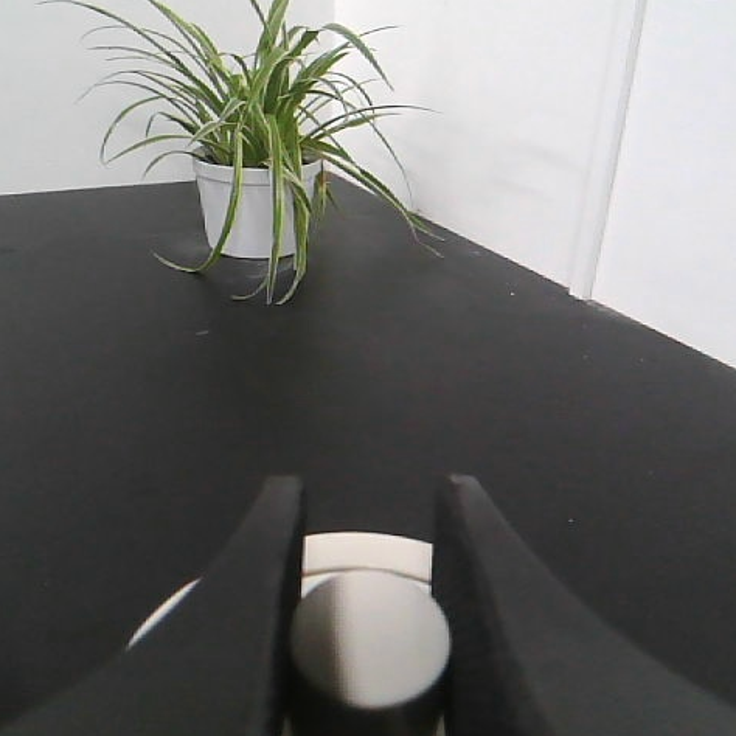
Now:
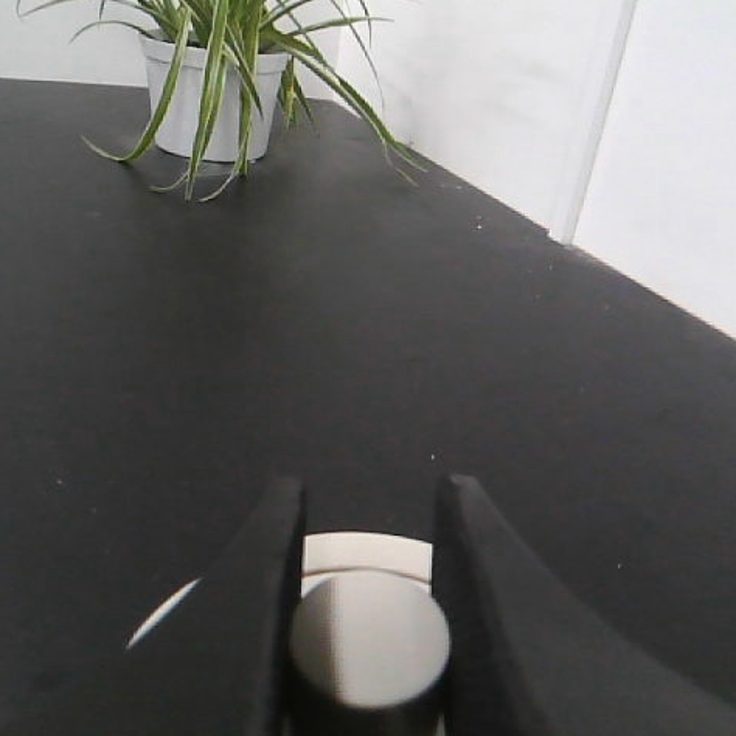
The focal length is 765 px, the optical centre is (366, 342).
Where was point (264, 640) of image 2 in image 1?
on the gripper
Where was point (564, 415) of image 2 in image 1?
[640, 464]
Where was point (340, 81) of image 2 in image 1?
[362, 171]
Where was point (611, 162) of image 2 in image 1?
[621, 232]
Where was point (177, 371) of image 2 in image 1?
[339, 473]
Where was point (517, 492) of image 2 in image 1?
[632, 538]
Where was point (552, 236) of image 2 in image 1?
[573, 294]
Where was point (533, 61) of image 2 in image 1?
[537, 146]
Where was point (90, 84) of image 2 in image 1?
[119, 187]
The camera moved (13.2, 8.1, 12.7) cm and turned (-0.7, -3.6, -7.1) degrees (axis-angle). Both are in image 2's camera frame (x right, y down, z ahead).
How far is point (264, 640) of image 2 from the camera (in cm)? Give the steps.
Match in image 1: it moves with the camera, so can't triangulate
Estimated depth: about 7.9 cm
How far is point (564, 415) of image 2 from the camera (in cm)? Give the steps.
Match in image 1: (640, 464)
Lens distortion: small
Without the rotation = (640, 464) rotated by (0.7, 3.6, 7.1) degrees = (678, 494)
Parallax in x = 678 - 564 = 114 px
Pixels from centre = 678 - 366 = 312 px
Depth = (focal length * move right - pixels from centre * move ahead) / parallax = (765 * 13.2 - 312 * 12.7) / 114 = (10098 - 3962.4) / 114 = 6135.6 / 114 = 53.8 cm
